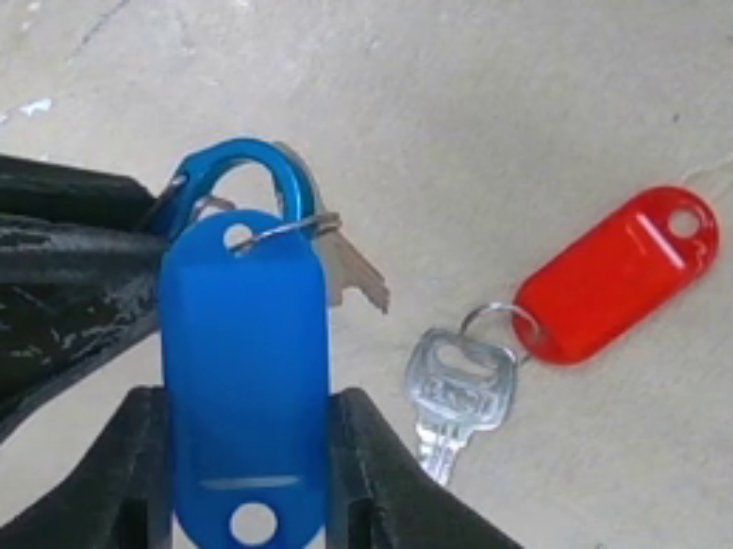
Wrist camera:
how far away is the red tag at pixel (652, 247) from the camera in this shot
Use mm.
238
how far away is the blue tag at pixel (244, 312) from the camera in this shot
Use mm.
145
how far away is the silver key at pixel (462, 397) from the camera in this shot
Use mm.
256
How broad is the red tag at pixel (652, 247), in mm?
21
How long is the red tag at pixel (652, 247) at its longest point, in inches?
1.9
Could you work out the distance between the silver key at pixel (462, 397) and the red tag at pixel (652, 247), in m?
0.054
